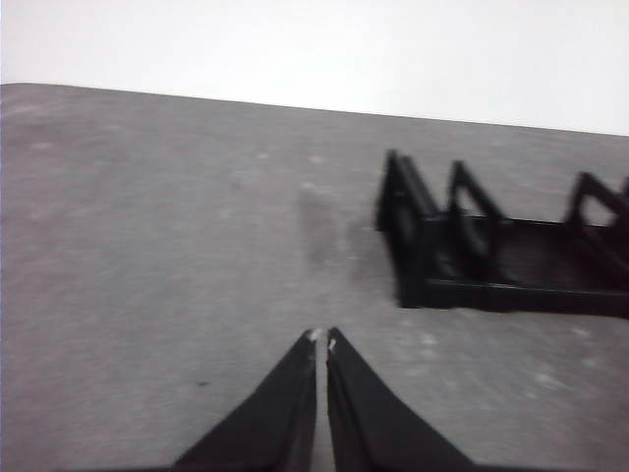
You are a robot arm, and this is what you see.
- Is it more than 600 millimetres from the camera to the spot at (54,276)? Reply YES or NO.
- NO
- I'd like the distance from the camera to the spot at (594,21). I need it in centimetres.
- Close to 68.6 centimetres.
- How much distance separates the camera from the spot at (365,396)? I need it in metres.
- It's about 0.085 metres away.
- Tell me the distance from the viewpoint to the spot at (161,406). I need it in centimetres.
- I'd say 24.3 centimetres.
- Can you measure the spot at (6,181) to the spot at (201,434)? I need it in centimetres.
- Roughly 33.7 centimetres.
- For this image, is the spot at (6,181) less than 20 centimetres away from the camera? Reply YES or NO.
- NO
